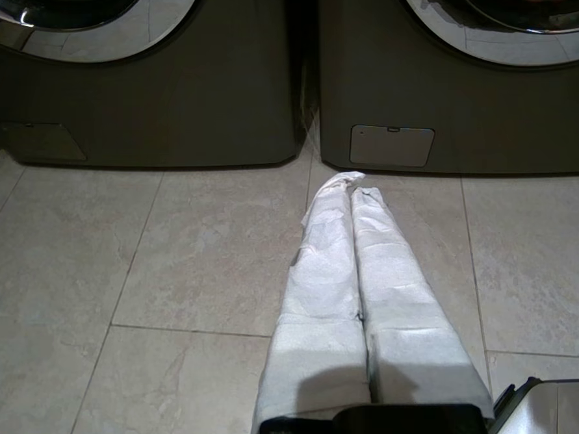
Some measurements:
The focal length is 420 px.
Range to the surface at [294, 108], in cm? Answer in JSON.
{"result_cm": 89.0}

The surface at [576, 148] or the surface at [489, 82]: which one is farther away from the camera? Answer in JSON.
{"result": "surface at [576, 148]"}

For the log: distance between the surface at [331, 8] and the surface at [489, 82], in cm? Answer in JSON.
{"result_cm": 30.3}

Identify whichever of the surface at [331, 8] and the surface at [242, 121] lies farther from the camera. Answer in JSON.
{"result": "surface at [242, 121]"}

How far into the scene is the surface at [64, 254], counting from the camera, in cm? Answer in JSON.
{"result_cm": 92.1}

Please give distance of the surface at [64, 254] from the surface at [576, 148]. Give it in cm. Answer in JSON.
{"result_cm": 108.9}

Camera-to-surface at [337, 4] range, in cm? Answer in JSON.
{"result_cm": 65.4}

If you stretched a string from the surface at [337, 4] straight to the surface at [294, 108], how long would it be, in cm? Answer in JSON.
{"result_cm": 26.5}

